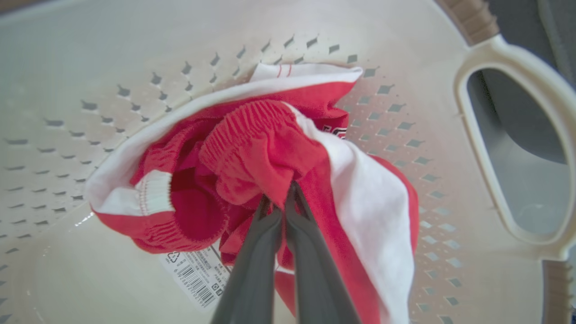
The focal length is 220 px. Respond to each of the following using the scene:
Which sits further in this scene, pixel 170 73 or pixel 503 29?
pixel 503 29

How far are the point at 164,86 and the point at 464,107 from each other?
5.53 inches

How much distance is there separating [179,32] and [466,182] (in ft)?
0.507

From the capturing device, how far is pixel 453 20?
8.7cm

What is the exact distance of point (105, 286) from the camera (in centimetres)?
15.6

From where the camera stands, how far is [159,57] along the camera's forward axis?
0.259 ft

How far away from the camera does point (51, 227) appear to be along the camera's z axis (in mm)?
144

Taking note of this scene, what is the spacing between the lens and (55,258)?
144 millimetres

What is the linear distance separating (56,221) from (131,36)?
0.523ft

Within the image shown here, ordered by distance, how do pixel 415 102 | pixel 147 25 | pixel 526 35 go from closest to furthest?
pixel 147 25, pixel 415 102, pixel 526 35

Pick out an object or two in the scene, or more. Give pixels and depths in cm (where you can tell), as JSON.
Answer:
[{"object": "red clothing", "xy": [252, 148]}, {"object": "printed label", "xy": [193, 274], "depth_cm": 18.5}, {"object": "basket", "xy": [135, 54], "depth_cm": 7.2}]

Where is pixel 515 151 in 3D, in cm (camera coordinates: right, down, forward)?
(28.2, -0.7, 26.3)

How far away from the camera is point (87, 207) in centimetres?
15.6

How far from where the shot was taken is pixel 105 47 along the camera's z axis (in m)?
0.065

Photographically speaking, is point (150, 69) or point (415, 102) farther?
point (415, 102)

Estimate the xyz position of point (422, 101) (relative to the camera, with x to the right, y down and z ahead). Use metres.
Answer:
(0.072, -0.030, 0.118)

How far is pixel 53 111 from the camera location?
0.073m

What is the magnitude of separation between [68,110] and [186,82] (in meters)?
0.044
